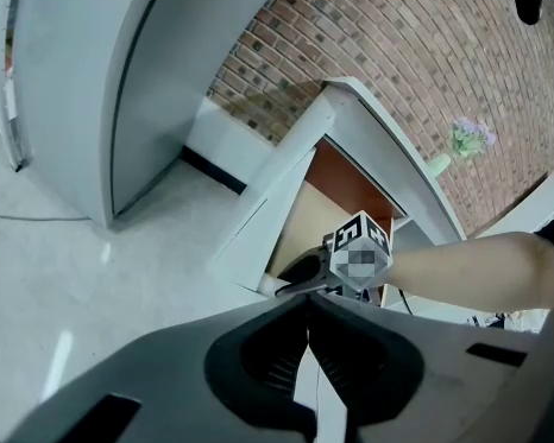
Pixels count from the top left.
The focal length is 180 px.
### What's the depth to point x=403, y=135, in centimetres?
I'd say 21.7 centimetres.

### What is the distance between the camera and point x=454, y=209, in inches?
Roughly 39.2 inches.

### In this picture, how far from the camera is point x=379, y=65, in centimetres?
Around 54.0 centimetres.

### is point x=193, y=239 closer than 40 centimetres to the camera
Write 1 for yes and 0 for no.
0

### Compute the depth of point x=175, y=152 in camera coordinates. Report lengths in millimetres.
It's roughly 854 millimetres from the lens.

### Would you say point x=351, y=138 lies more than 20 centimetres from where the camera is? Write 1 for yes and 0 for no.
1

